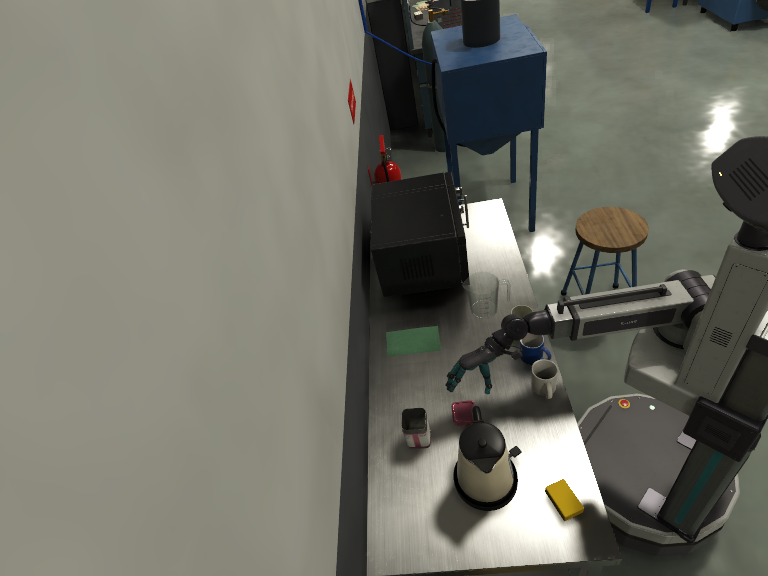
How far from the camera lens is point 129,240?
1.639 ft

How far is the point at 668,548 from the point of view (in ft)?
6.130

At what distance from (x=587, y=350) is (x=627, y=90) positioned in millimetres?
3281

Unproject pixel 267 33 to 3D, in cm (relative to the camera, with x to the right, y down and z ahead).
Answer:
(-26.4, -57.7, 110.3)

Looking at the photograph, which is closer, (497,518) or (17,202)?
(17,202)

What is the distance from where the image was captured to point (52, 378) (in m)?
0.380

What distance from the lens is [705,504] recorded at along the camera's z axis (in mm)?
1584

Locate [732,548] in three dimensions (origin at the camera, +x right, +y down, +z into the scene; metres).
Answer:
(1.385, 1.035, 1.932)

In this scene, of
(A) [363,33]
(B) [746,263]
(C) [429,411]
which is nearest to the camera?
(B) [746,263]

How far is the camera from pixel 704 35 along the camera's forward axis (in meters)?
5.283

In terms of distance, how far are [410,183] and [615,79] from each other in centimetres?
398.0

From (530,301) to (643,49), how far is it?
492.3 centimetres

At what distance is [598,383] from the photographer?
2555mm

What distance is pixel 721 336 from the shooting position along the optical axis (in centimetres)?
116.2

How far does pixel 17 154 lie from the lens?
37.7 cm

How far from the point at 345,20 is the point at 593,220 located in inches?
66.44

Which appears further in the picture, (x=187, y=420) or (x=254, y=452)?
(x=254, y=452)

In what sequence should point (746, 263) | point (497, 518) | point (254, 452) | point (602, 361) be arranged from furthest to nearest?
1. point (602, 361)
2. point (497, 518)
3. point (746, 263)
4. point (254, 452)

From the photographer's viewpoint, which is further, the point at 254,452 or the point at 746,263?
the point at 746,263

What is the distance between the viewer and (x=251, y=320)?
2.561ft

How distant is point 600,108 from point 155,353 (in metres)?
4.985

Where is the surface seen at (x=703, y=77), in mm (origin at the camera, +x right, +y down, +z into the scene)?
(3047, -2008, 4638)

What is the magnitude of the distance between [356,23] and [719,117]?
317.0 centimetres
